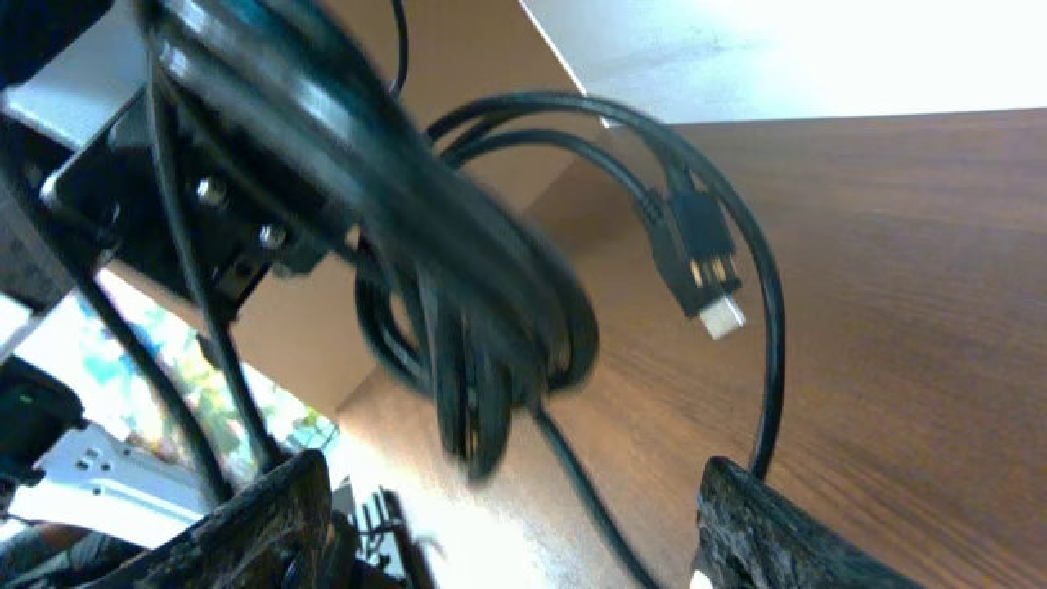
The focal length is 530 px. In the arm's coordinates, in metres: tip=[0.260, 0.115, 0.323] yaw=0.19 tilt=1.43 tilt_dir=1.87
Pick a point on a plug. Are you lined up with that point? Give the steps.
Plug: at (692, 275)
Spot straight below the gripper: below the picture
Gap right in the picture ~ 0.039 m
Gap up in the picture ~ 0.070 m
Picture right, in the arm's axes = (cos(yaw), sin(yaw)) = (cos(0.19), sin(0.19)) = (0.982, 0.189)
Picture up, in the arm's axes = (-sin(yaw), cos(yaw)) = (-0.189, 0.982)
Move = gap right * picture right + gap up * picture up = 0.039 * (0.982, 0.189) + 0.070 * (-0.189, 0.982) = (0.025, 0.076) m
Target = tip + move = (0.260, 0.115) + (0.025, 0.076) = (0.285, 0.191) m
Distance to move = sqrt(0.025**2 + 0.076**2) = 0.080 m
Lined up (within 0.02 m)? 0.080 >= 0.02, so no
